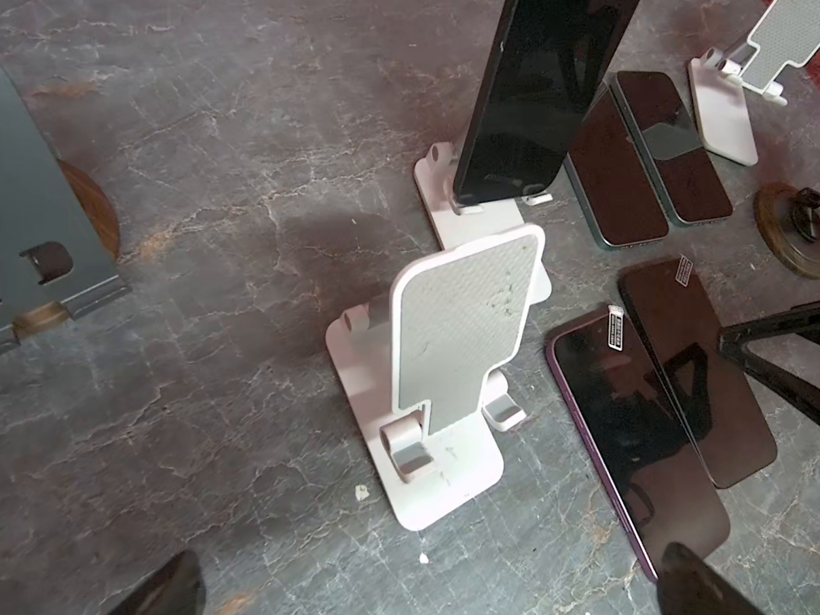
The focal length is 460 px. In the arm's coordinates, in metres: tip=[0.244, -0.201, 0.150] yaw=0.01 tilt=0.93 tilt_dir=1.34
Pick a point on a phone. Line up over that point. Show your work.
Phone: pixel (553, 48)
Spot straight below the gripper: (333, 552)
Error right in the picture: about 0.067 m
Error up in the picture: about 0.196 m
Picture right, in the arm's axes = (cos(yaw), sin(yaw)) = (cos(0.01), sin(0.01)) = (1.000, 0.010)
Picture up, in the arm's axes = (-sin(yaw), cos(yaw)) = (-0.010, 1.000)
Move = error right * picture right + error up * picture up = 0.067 * (1.000, 0.010) + 0.196 * (-0.010, 1.000) = (0.065, 0.197) m
Goal = tip + move = (0.244, -0.201) + (0.065, 0.197) = (0.309, -0.004) m
Distance to move = sqrt(0.065^2 + 0.197^2) = 0.207 m
Lined up to begin with (within 0.02 m)? 0.207 >= 0.02, so no
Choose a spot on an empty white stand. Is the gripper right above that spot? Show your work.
Empty white stand: pixel (446, 373)
Spot straight below the gripper: (333, 552)
Error right in the picture: about 0.031 m
Error up in the picture: about 0.063 m
Picture right, in the arm's axes = (cos(yaw), sin(yaw)) = (cos(0.01), sin(0.01)) = (1.000, 0.010)
Picture up, in the arm's axes = (-sin(yaw), cos(yaw)) = (-0.010, 1.000)
Move = error right * picture right + error up * picture up = 0.031 * (1.000, 0.010) + 0.063 * (-0.010, 1.000) = (0.030, 0.063) m
Goal = tip + move = (0.244, -0.201) + (0.030, 0.063) = (0.274, -0.138) m
Distance to move = sqrt(0.030^2 + 0.063^2) = 0.070 m
Lined up (within 0.02 m)? 0.070 >= 0.02, so no
